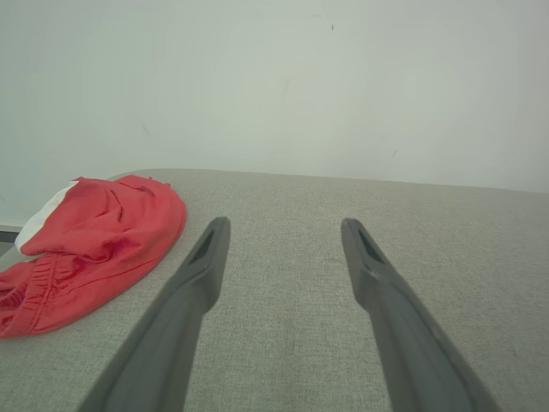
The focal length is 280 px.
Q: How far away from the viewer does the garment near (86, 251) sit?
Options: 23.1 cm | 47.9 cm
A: 23.1 cm
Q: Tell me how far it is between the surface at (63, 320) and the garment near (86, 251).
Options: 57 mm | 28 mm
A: 57 mm
